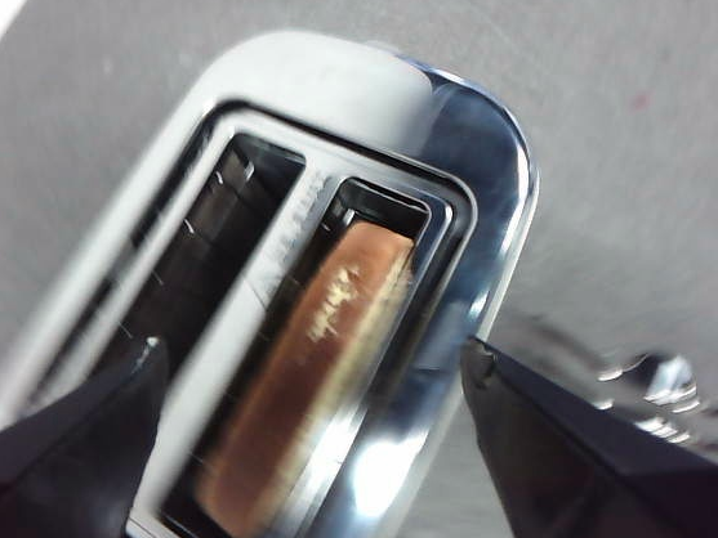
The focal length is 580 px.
Question: The bread at (x=340, y=317) won't move. To reach it, does the toaster at (x=307, y=135) go up or down in the image?
Answer: Down

Question: If the robot picked up the bread at (x=340, y=317) and set it down at the toaster at (x=307, y=135), would the object move farther from the camera or closer to the camera?
Answer: Farther

